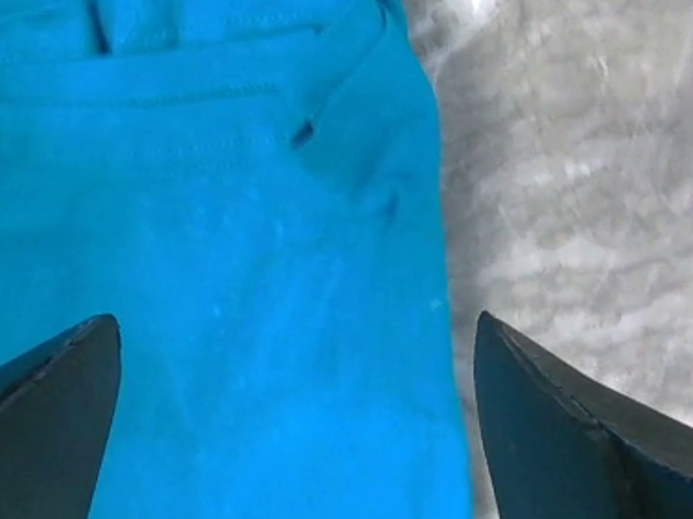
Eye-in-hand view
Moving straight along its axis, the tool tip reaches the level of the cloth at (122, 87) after 10.1 centimetres.
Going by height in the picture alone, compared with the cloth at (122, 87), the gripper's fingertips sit lower.
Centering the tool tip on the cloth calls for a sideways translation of 5.7 centimetres left.
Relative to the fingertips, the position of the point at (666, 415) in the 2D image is lower.
